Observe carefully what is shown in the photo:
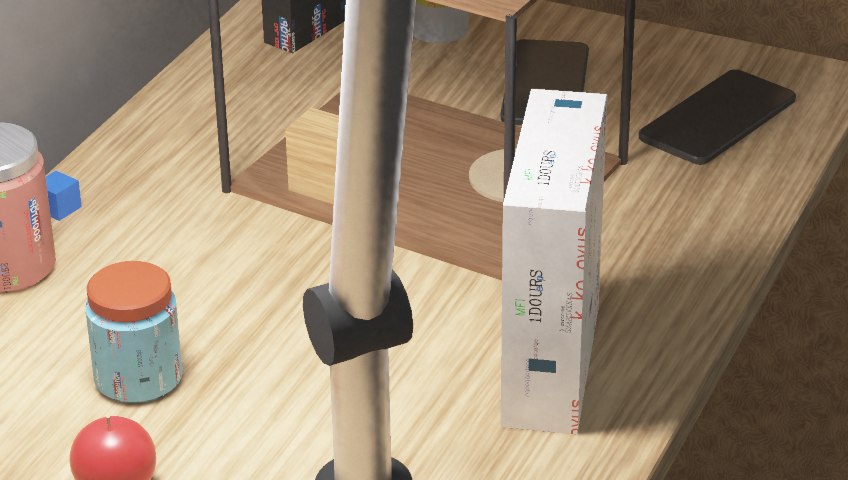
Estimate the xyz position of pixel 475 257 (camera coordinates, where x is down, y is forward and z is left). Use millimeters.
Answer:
(15, 1856, -44)

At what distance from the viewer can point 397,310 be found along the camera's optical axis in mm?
1475

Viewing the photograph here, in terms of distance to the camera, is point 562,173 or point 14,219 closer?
point 562,173

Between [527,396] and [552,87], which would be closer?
[527,396]

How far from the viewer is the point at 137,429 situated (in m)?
1.596

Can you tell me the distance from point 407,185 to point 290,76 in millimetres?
236

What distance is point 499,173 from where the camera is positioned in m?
1.958

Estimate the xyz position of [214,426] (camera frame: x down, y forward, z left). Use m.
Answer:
(0.143, 1.681, 0.161)

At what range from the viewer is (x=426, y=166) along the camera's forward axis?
1976mm

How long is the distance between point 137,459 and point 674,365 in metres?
0.439

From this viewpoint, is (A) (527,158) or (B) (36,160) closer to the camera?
(A) (527,158)

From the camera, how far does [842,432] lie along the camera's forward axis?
2.524m

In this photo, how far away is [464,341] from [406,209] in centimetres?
19.2

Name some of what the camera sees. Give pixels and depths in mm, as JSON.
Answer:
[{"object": "jar", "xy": [133, 332], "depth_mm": 1661}, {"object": "phone", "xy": [717, 116], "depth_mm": 2038}]

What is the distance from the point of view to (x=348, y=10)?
4.264ft

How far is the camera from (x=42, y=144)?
2080mm

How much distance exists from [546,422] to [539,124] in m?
0.227

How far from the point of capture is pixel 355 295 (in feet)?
4.756
